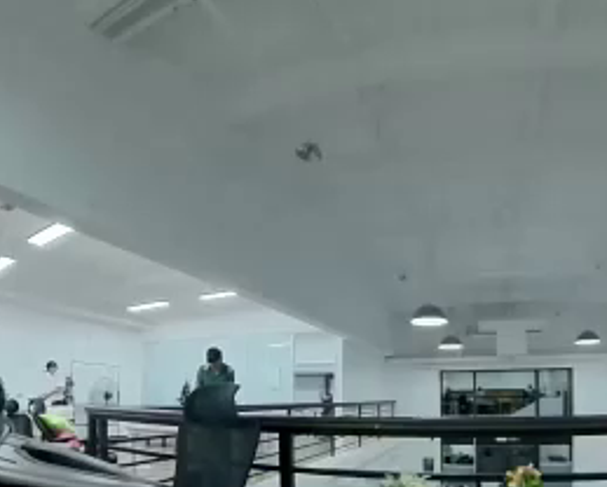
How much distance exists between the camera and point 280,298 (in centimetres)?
469.3

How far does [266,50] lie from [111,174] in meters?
1.479

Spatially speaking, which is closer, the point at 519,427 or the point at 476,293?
the point at 519,427

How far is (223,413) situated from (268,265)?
9.955ft

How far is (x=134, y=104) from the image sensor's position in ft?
9.217

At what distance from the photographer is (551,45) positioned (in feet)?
7.458

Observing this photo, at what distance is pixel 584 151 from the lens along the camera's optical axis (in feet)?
9.582

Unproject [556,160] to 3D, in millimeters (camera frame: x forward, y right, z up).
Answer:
(3147, 2455, 1024)

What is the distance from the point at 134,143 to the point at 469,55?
8.588 ft

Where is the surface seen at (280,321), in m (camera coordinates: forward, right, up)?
(6.595, -0.459, -1.406)

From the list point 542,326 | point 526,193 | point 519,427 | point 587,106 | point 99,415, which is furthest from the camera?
point 542,326

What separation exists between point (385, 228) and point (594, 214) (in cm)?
264.0

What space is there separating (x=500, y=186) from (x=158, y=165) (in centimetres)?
333.9

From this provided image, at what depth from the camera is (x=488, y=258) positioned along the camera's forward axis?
15.881 feet

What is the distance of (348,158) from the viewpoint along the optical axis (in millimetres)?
3707

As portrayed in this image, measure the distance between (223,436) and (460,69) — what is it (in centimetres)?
302.2

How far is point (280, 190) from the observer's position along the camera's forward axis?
3.978m

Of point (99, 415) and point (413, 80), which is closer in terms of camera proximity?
point (99, 415)

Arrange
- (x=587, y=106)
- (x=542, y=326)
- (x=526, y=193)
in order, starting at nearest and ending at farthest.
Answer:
(x=587, y=106) → (x=526, y=193) → (x=542, y=326)

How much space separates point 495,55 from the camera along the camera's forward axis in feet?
8.259

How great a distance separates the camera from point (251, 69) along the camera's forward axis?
295.4 cm

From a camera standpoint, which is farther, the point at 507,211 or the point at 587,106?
the point at 507,211

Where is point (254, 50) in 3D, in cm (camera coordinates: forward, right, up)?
(281.8, -41.7, 146.7)
